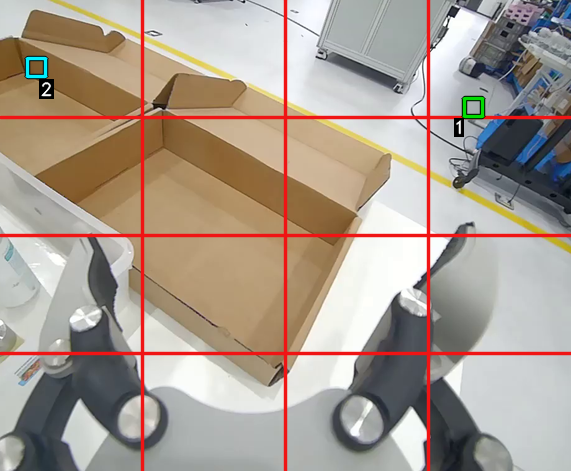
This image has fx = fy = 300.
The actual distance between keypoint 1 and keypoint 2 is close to 317.9 cm.
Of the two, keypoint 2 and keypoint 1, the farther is keypoint 1.
